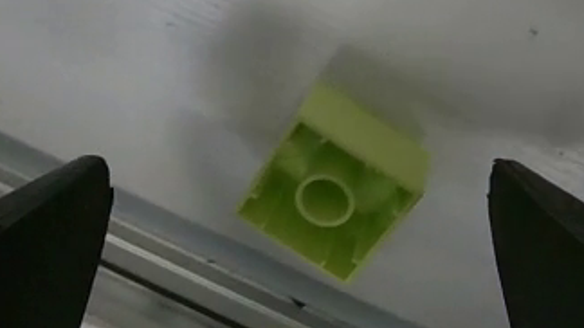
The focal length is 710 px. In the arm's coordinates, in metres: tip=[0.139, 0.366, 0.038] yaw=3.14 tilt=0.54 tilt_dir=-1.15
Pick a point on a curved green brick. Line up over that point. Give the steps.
Curved green brick: at (341, 179)
Spot straight below the gripper: (305, 161)
Gap right in the image ≈ 0.008 m
Gap up in the image ≈ -0.003 m
Image right, in the arm's axes = (cos(yaw), sin(yaw)) = (cos(3.14), sin(3.14)) = (-1.000, 0.002)
Image up, in the arm's axes = (-sin(yaw), cos(yaw)) = (-0.002, -1.000)
Move = gap right × image right + gap up × image up = 0.008 × (-1.000, 0.002) + (-0.003) × (-0.002, -1.000) = (-0.008, 0.003) m
New position = tip + move = (0.139, 0.366) + (-0.008, 0.003) = (0.131, 0.369) m
Length of the move = √((-0.008)² + 0.003²) = 0.009 m
Lined up to begin with (within 0.02 m)? 0.009 < 0.02, so yes
